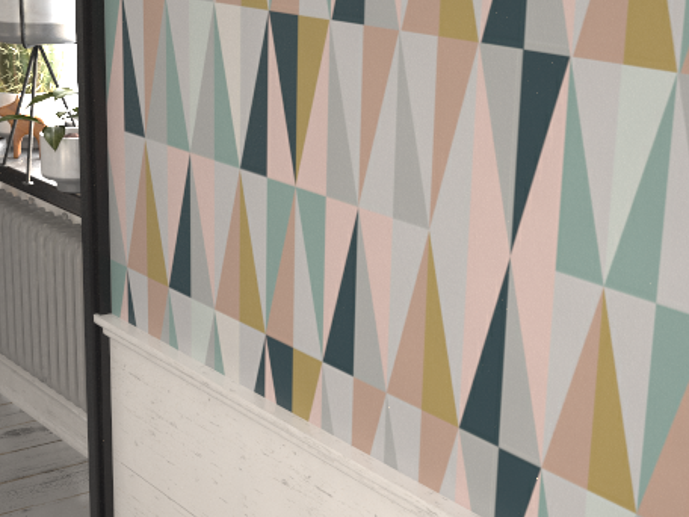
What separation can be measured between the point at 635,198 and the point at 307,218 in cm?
62

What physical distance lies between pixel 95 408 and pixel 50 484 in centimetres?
71

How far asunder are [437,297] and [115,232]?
90 centimetres

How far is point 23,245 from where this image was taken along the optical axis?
3.24m

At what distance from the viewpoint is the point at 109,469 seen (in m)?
2.57

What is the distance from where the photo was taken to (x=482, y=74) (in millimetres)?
1593

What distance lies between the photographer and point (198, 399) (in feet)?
7.41

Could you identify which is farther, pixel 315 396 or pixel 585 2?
pixel 315 396

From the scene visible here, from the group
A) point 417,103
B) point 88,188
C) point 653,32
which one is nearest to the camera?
point 653,32

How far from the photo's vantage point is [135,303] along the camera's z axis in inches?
94.8

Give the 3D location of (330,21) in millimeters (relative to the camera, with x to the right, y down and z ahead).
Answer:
(-19, -321, 1823)

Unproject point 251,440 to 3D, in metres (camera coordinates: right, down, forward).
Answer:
(-0.15, 0.29, 2.14)

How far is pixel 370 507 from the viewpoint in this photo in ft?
6.21

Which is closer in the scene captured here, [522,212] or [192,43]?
[522,212]

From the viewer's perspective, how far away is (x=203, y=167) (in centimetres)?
215

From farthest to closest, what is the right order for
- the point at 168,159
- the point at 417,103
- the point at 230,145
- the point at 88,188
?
the point at 88,188 > the point at 168,159 > the point at 230,145 > the point at 417,103

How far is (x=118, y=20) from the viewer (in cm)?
231

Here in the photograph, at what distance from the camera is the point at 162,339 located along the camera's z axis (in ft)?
7.69

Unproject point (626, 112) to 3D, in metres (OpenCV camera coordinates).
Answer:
(0.30, -0.16, 1.42)

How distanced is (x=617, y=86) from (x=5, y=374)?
2629mm

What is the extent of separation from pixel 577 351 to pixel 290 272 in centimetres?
58

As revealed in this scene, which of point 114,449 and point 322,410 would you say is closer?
point 322,410

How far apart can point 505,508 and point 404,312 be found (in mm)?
293
